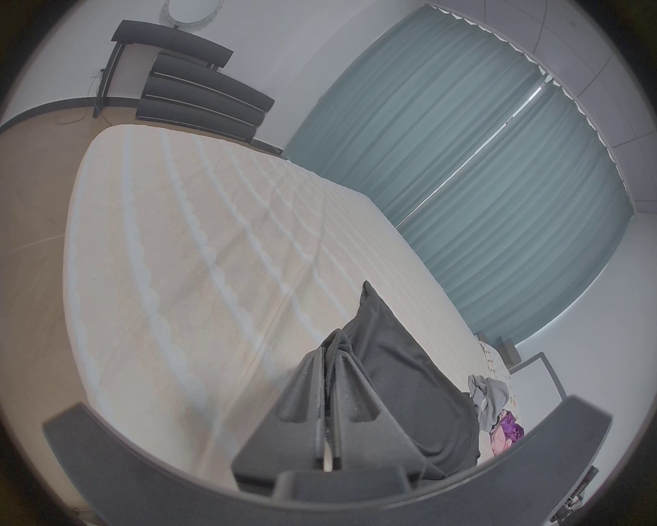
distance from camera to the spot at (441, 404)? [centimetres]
About 28.1 centimetres.

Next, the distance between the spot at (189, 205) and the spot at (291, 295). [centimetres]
About 19.4 centimetres, straight-line.

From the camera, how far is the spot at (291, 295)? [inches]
Around 9.4 inches.

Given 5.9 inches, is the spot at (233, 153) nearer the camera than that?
No

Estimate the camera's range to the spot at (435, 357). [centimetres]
Its depth is about 40.3 centimetres.

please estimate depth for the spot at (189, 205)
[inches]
The camera is 8.1 inches from the spot at (189, 205).

